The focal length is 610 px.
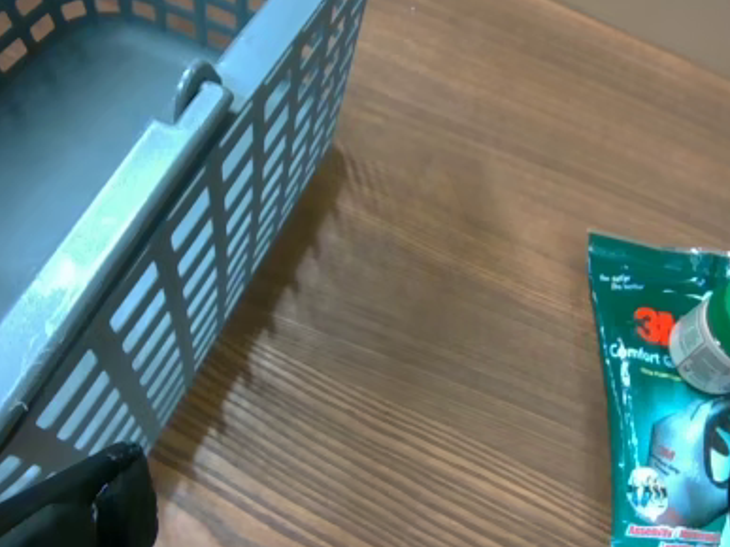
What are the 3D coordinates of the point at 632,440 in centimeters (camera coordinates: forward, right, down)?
(41.8, 19.2, 12.0)

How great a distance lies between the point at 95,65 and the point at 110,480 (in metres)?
0.493

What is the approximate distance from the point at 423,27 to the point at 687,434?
45.7 centimetres

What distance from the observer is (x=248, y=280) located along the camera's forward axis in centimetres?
42.1

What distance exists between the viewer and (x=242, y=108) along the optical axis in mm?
203

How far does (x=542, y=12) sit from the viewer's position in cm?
65.7

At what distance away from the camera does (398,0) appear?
0.636m

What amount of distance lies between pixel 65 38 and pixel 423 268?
0.338 metres

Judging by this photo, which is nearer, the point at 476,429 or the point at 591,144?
the point at 476,429

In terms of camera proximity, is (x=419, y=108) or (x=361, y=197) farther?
(x=419, y=108)

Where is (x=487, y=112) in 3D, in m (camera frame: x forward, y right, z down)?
(0.575, 0.118, -0.155)

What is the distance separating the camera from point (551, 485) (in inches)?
16.34

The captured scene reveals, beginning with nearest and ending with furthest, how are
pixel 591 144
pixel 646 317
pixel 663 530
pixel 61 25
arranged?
pixel 663 530 < pixel 646 317 < pixel 61 25 < pixel 591 144

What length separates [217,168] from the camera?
0.228 m

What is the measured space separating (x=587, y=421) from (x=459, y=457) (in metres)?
0.102

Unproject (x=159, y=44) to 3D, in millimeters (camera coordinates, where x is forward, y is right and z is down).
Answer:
(527, -167, -189)

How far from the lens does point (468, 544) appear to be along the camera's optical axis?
1.295 ft

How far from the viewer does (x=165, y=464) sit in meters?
0.406

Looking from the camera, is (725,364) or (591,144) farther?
(591,144)

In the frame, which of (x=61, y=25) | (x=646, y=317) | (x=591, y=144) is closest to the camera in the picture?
(x=646, y=317)

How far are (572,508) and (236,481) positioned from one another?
0.224 meters

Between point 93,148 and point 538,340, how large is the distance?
1.188ft

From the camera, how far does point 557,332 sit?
0.470 meters
